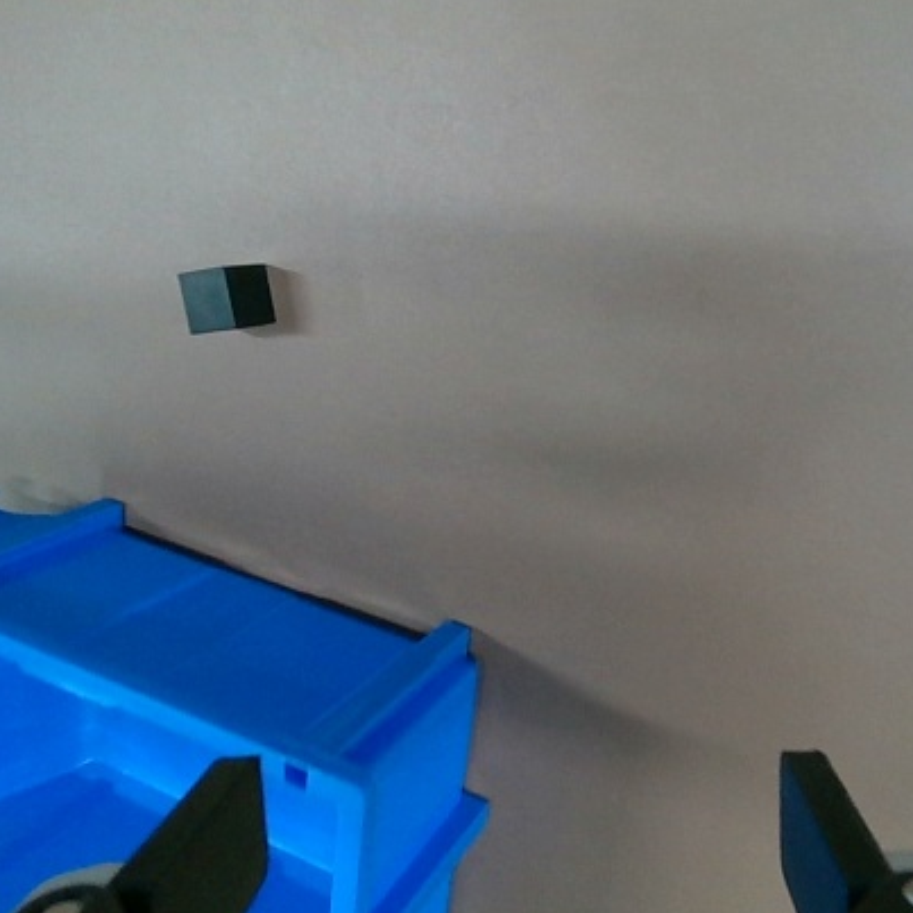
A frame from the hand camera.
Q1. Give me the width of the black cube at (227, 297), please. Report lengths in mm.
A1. About 34 millimetres, judging by the image.

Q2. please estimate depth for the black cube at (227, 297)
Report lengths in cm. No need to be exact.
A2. It's roughly 48 centimetres from the lens.

